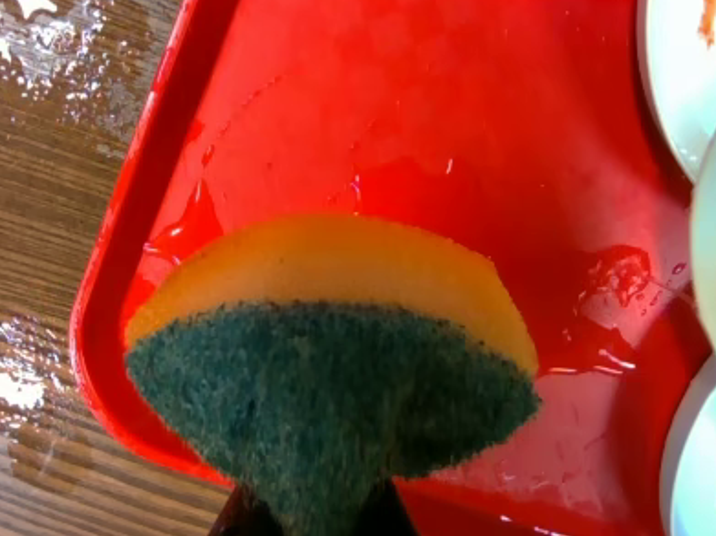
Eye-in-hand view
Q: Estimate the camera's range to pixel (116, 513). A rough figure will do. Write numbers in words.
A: twenty-three centimetres
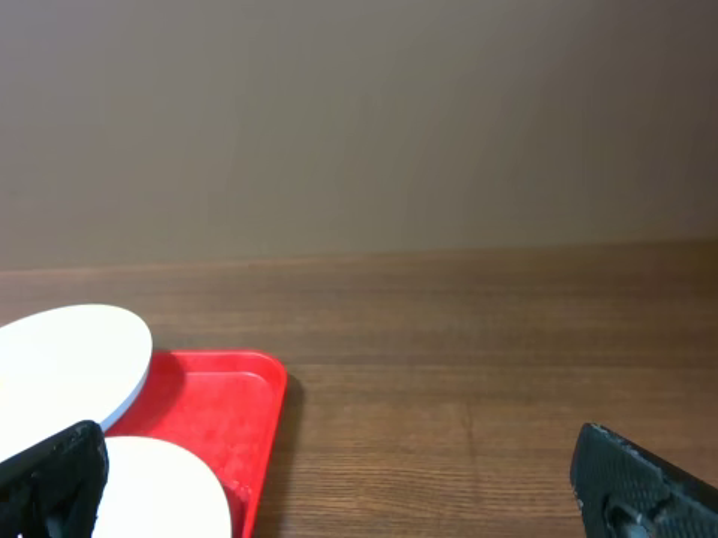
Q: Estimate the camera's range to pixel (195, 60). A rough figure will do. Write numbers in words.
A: fifty-three centimetres
